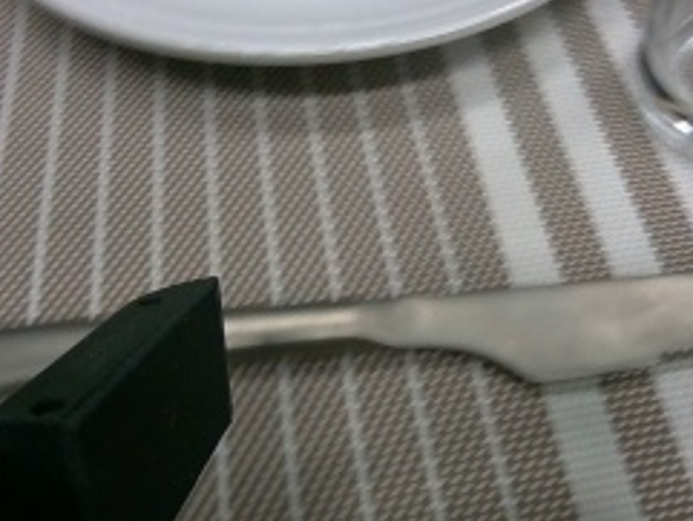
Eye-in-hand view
1. Please tell me the depth of the spot at pixel (248, 274) as seen from the camera.
14.1 centimetres.
2. what is distance of the spot at pixel (613, 364) to the camera
11.7 centimetres.
3. Where along the depth axis is the spot at pixel (473, 263), counting from the camera?
13.7 centimetres.
4. Which object, the spot at pixel (565, 318) or the spot at pixel (484, 76), has more distance to the camera?
The spot at pixel (484, 76).
5. From where this photo was taken, how far away is the spot at pixel (288, 99)?
16.8 centimetres.
6. Work out how far the spot at pixel (113, 73) is from the camera's viewpoint.
17.8 centimetres.
7. Using depth, how far is the spot at pixel (288, 99) from the spot at pixel (248, 274)?
5.3 centimetres.
8. Please determine how far apart the spot at pixel (473, 263) and the spot at pixel (565, 318) are.
2.5 centimetres.
